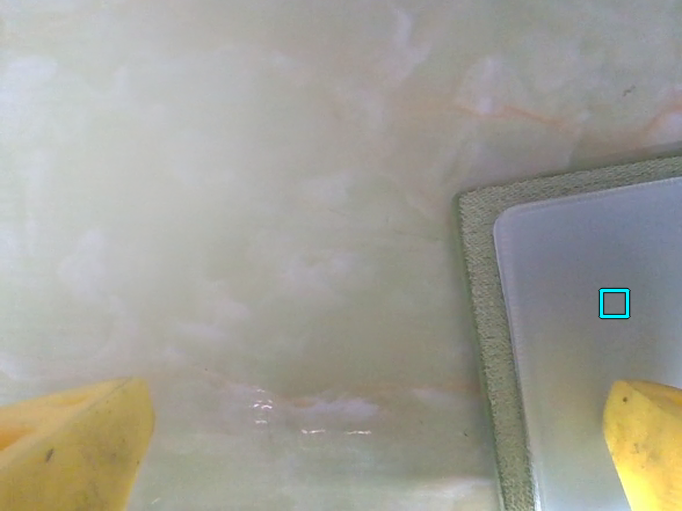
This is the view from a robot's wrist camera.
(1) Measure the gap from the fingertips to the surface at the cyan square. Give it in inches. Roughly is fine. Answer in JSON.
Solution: {"estimate_in": 2}
